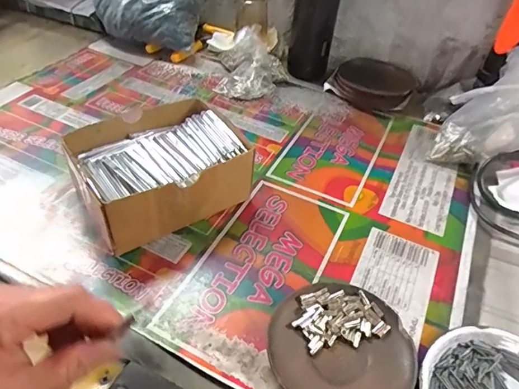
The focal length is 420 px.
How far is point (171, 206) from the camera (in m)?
0.40
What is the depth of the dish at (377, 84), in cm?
64.0
